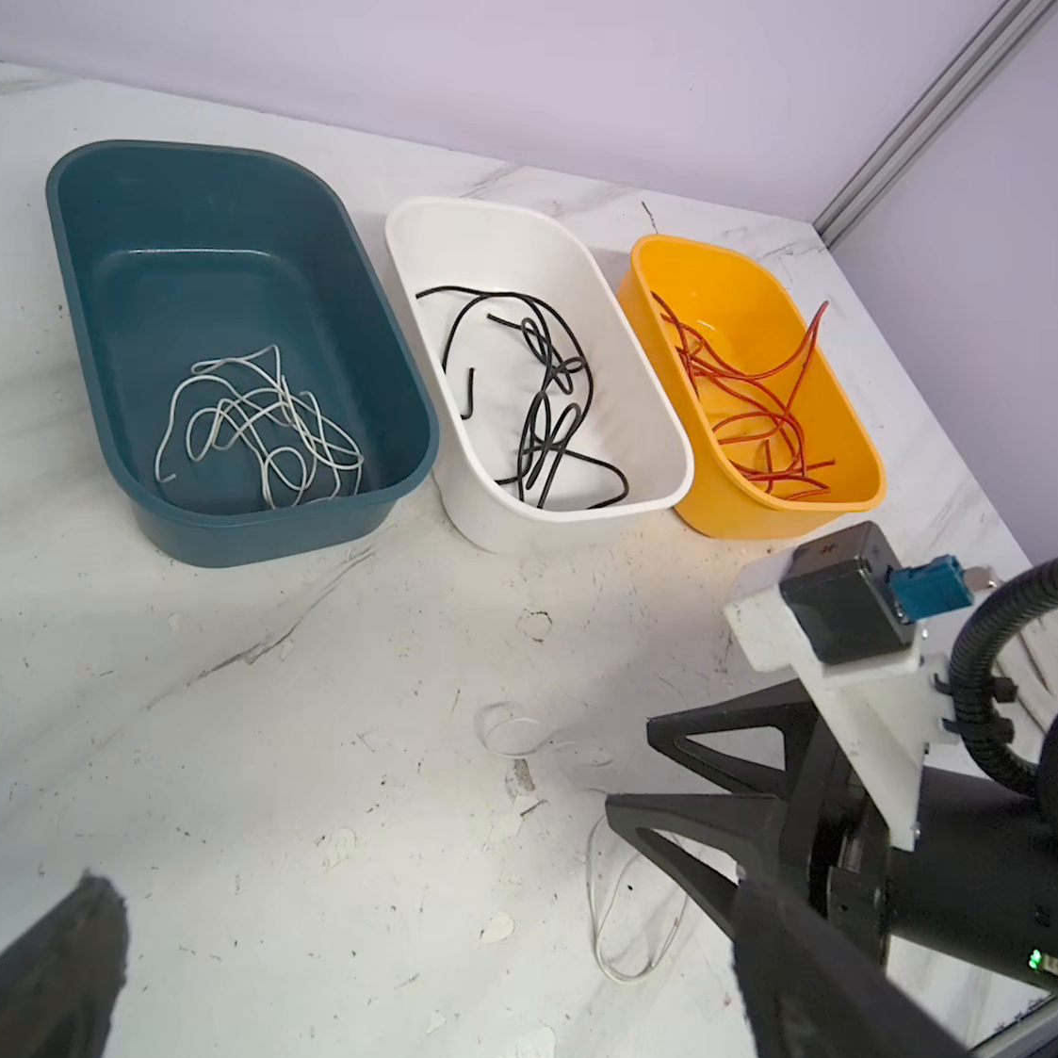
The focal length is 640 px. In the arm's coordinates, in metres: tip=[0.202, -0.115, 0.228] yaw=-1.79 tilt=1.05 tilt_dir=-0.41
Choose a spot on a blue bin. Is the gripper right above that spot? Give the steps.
Blue bin: pixel (212, 256)
Where the gripper would land: (273, 958)
Offset right in the picture ≈ -0.089 m
Offset up in the picture ≈ 0.374 m
Picture right, in the arm's axes = (cos(yaw), sin(yaw)) = (cos(-1.79), sin(-1.79)) = (-0.217, -0.976)
Picture up, in the arm's axes = (-sin(yaw), cos(yaw)) = (0.976, -0.217)
Move = offset right × picture right + offset up × picture up = -0.089 × (-0.217, -0.976) + 0.374 × (0.976, -0.217) = (0.384, 0.006) m
Goal = tip + move = (0.202, -0.115) + (0.384, 0.006) = (0.586, -0.109) m
Length of the move = √(0.384² + 0.006²) = 0.384 m
Lined up (within 0.02 m)? 0.384 ≥ 0.02, so no
